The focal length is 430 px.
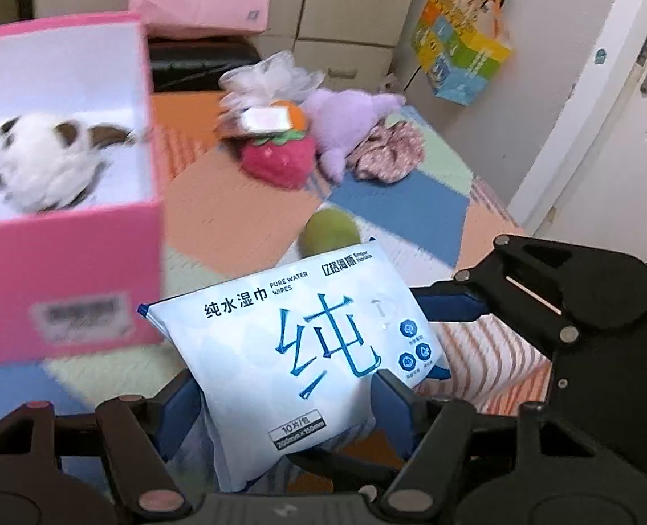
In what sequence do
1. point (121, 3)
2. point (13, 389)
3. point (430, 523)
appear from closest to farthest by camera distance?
1. point (430, 523)
2. point (13, 389)
3. point (121, 3)

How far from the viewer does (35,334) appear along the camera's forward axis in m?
0.184

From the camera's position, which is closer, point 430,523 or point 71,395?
point 430,523

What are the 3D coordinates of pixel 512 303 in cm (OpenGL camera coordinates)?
(7.7, -1.6, -16.1)

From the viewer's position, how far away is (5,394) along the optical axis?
183 millimetres

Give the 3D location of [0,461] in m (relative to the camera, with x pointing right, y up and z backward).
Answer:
(-0.057, -0.036, -0.054)

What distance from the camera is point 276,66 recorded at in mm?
397

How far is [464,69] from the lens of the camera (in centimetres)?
87.2

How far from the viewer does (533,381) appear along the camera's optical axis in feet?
1.022

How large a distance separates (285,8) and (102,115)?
0.856 m

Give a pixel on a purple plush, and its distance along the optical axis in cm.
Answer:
(346,115), 37.8 cm

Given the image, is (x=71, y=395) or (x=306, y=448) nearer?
(x=306, y=448)

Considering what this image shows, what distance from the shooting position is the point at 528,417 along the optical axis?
0.300 feet

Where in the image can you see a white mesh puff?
[271,78]

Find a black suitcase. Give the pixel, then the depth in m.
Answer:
[197,56], 0.845 m

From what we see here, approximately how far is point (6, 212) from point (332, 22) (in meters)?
1.109

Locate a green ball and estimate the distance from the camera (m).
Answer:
(328, 228), 0.305 m

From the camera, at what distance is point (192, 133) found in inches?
15.42

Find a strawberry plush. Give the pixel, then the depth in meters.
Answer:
(277,157), 0.347 meters

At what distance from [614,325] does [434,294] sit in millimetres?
84

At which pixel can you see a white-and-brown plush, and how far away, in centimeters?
(44, 160), 23.5 centimeters

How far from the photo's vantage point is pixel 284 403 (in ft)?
0.497

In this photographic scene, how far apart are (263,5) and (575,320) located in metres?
0.968
